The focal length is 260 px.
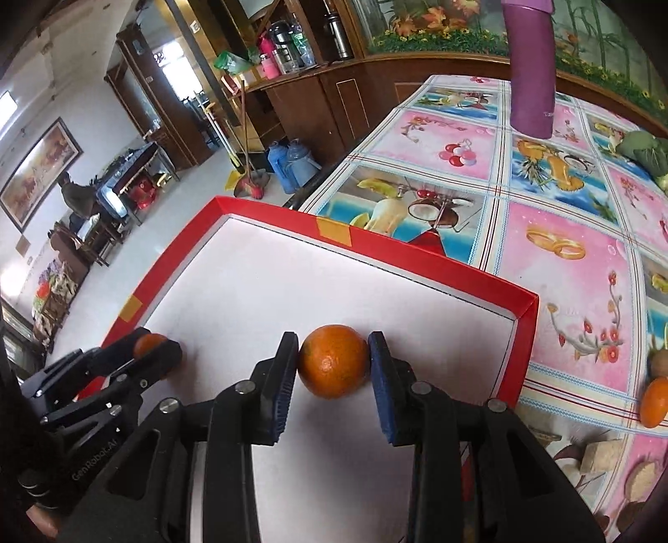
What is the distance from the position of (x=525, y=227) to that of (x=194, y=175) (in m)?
3.534

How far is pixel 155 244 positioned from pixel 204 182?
0.905 m

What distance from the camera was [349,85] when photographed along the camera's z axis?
3.485 feet

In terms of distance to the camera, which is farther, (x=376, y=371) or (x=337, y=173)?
(x=337, y=173)

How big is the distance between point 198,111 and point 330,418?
13.381ft

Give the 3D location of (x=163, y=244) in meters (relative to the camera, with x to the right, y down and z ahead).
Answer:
(-1.545, -0.284, 1.997)

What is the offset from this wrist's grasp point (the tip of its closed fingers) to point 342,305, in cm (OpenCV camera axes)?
(0.6, -1.9, 2.3)

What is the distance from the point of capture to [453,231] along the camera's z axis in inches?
6.78

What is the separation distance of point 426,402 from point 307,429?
7.5cm

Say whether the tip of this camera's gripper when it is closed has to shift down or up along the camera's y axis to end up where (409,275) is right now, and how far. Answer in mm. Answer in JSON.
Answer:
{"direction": "up", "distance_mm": 36}

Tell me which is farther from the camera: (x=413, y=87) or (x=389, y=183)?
(x=413, y=87)

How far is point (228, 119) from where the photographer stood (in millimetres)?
1658

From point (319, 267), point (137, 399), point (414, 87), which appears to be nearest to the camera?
point (137, 399)

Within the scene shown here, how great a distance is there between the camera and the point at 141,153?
94.40 inches

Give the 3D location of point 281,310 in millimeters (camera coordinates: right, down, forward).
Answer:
(-32, 22, 161)

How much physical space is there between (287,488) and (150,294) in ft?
0.634

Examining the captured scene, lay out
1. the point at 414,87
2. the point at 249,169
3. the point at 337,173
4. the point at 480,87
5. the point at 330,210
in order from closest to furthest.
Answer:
the point at 330,210
the point at 337,173
the point at 480,87
the point at 414,87
the point at 249,169

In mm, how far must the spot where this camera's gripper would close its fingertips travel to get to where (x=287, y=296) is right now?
52

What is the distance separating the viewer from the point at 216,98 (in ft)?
5.013

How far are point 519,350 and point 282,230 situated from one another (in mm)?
178

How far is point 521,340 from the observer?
9.7 cm

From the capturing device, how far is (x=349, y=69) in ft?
3.231

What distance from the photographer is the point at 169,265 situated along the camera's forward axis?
7.93 inches

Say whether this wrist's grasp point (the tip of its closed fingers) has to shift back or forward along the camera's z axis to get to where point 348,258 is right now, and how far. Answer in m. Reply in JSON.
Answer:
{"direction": "forward", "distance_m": 0.042}

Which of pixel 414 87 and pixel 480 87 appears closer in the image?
pixel 480 87

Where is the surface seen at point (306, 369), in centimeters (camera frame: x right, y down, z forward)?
(-1.1, 4.2, 11.0)

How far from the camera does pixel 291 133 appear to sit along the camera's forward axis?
1.462m
